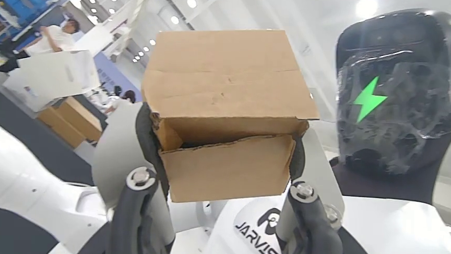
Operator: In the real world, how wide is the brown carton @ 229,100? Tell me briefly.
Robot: The real width of the brown carton @ 229,100 is roughly 2.8 inches.
